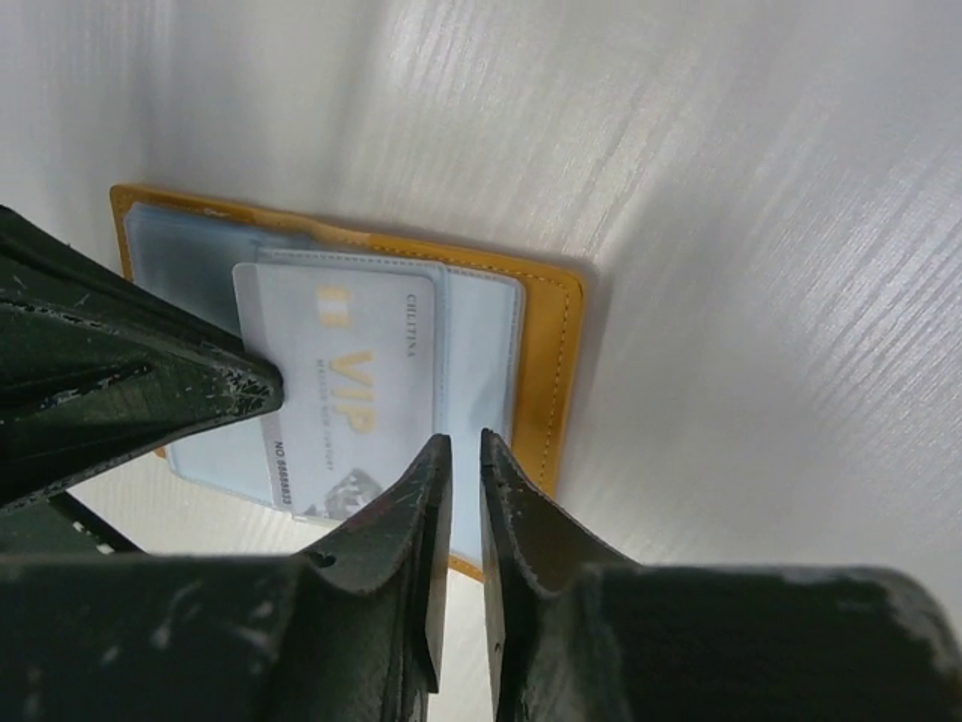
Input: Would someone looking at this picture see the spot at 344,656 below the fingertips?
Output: yes
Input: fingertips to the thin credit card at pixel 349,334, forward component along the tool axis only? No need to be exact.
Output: 3 centimeters
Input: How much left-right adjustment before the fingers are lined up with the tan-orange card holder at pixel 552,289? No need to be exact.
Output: right by 2 centimeters
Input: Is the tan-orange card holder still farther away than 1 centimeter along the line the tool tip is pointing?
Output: yes
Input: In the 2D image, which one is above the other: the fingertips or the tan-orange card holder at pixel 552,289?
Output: the tan-orange card holder at pixel 552,289
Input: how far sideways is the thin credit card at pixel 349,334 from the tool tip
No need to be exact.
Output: left by 3 centimeters
